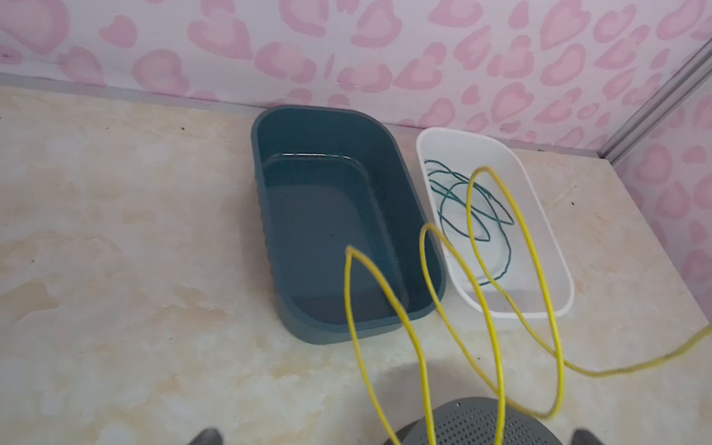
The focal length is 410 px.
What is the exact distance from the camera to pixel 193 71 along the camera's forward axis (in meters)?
0.50

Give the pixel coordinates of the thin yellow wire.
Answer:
[608, 371]

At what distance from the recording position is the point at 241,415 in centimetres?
34.1

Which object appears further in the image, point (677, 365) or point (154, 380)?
point (677, 365)

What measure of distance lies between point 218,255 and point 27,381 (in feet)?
0.52

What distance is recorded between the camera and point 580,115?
2.303 feet

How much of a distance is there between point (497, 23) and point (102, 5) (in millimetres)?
450

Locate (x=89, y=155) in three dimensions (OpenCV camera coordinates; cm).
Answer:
(-25.7, -6.1, 42.7)

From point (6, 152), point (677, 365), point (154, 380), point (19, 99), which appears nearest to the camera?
point (154, 380)

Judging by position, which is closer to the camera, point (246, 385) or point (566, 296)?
point (246, 385)

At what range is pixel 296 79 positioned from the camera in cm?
53.9

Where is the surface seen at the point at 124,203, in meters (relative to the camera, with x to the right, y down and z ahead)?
(-0.216, -0.017, 0.410)

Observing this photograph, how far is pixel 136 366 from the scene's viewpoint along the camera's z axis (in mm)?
340

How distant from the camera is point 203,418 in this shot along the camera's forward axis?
1.091ft

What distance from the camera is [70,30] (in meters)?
0.45

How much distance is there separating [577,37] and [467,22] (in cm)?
18.4

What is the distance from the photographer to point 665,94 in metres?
0.68

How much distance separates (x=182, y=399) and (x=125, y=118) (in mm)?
287
